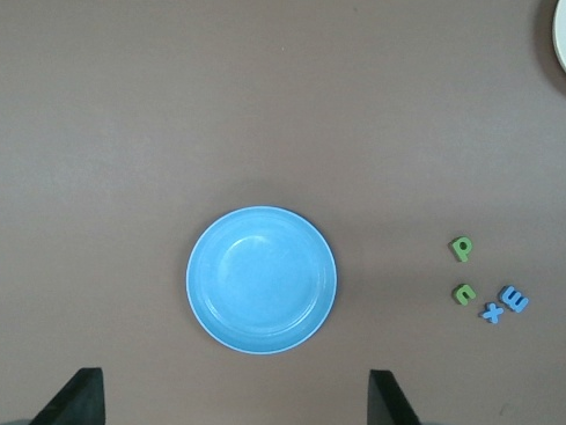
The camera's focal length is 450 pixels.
1. Not the length, the width: how wide is the blue plate at (x=262, y=278)? (Unit: centimetres)
20.0 cm.
